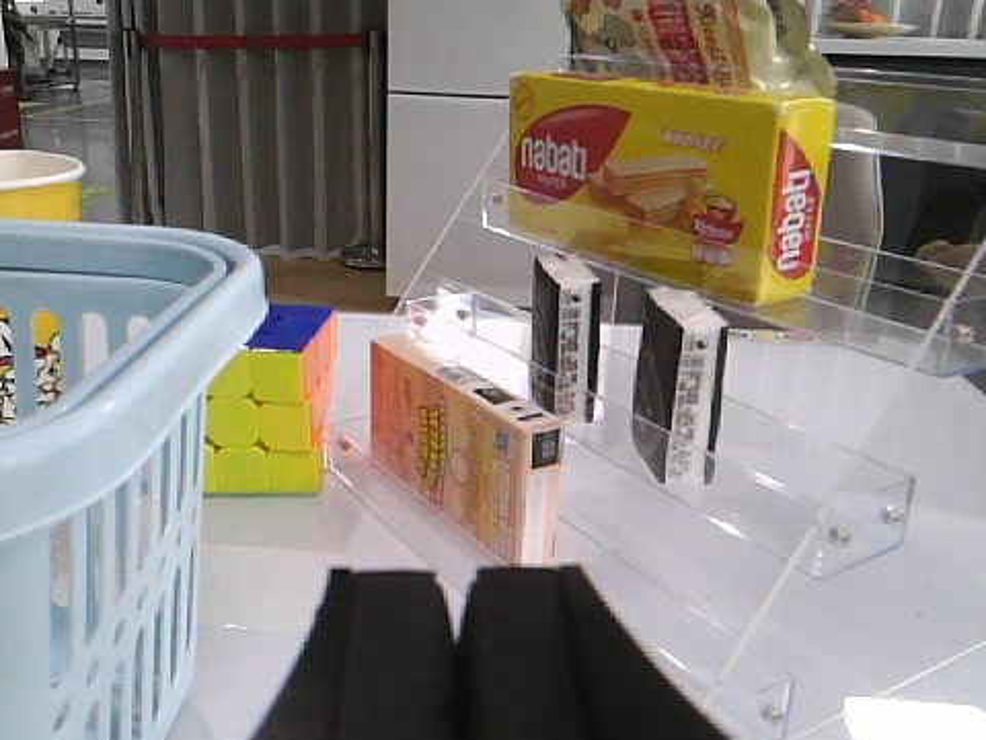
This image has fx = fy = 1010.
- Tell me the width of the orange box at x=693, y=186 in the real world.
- 9.2 centimeters wide.
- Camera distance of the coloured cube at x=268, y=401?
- About 56.2 centimeters from the camera.
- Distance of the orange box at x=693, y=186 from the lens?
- Approximately 47.7 centimeters.
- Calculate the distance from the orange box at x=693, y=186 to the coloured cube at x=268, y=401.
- Best guess: 25.3 centimeters.
